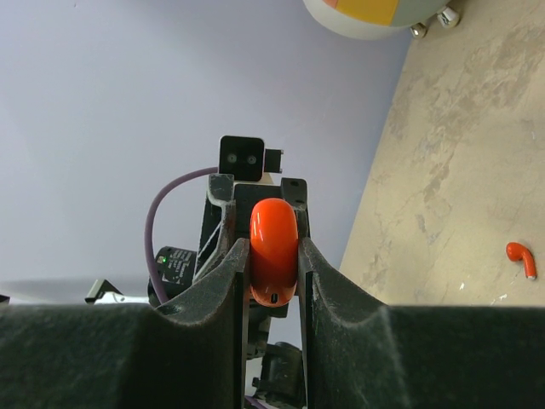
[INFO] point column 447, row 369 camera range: 1.2in
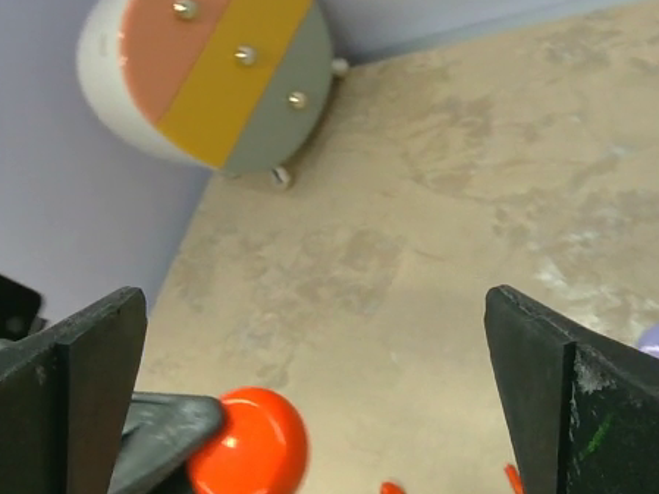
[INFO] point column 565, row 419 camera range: 4.0in
